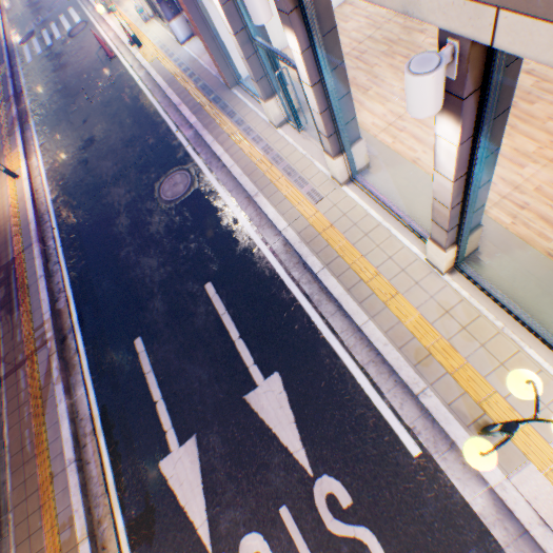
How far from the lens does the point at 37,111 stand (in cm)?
1582

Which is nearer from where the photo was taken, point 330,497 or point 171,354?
point 330,497

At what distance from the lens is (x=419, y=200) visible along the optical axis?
6.60 meters

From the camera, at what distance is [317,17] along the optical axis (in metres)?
4.51

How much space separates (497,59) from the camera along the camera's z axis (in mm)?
2529

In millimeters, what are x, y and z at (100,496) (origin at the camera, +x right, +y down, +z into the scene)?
(-3426, 4268, 6852)

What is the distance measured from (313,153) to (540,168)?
4545mm

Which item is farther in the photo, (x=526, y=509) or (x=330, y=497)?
(x=330, y=497)

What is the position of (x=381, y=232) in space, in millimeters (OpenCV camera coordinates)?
(2090, -892, 6625)

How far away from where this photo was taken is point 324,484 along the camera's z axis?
5.55 metres

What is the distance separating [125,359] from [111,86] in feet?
40.4

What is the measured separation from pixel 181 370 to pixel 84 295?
4.13m

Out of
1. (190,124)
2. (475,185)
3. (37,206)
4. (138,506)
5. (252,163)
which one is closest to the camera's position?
(475,185)

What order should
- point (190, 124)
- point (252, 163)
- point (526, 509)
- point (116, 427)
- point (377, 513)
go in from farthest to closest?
point (190, 124) → point (252, 163) → point (116, 427) → point (377, 513) → point (526, 509)

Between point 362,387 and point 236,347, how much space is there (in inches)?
103

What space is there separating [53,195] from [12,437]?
8086 mm

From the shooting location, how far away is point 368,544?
5.07 m

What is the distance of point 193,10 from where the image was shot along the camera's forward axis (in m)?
8.38

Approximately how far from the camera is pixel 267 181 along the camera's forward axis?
27.2ft

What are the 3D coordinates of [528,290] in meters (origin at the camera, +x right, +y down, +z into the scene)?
(3.98, 0.20, 5.34)

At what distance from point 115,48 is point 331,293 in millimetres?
16830

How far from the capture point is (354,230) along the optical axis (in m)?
6.86

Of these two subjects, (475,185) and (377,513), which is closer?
(475,185)
